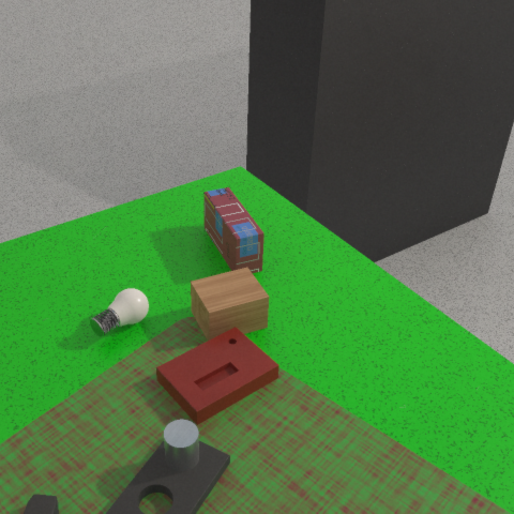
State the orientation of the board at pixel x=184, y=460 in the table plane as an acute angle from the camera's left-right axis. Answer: 63°
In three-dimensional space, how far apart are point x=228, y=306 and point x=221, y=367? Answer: 0.049 m
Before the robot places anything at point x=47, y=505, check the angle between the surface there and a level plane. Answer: 3°
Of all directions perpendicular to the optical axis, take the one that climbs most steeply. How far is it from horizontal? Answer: 54°
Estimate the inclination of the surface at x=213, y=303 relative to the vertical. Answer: 90°
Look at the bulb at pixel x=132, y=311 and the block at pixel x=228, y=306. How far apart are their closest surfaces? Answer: 0.034 m
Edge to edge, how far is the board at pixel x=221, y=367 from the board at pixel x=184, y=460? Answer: 0.015 m
